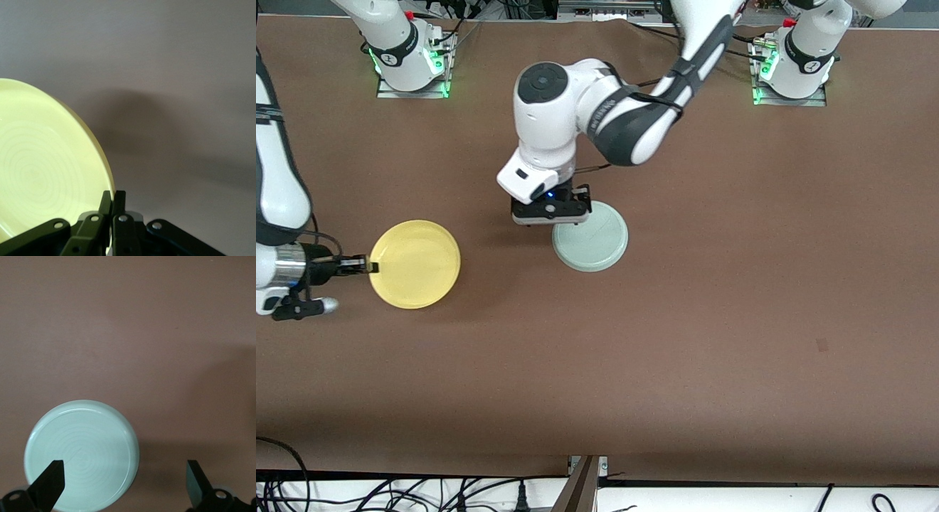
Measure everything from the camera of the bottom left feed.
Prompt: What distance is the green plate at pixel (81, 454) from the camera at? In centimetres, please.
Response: 31.7 centimetres

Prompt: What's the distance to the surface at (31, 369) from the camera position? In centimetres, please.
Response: 34.6 centimetres

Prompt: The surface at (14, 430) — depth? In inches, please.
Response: 13.5 inches

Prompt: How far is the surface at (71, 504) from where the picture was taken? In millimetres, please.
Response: 314 millimetres

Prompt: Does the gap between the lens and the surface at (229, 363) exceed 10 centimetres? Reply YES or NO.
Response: YES

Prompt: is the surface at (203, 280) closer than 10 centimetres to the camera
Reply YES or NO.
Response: NO

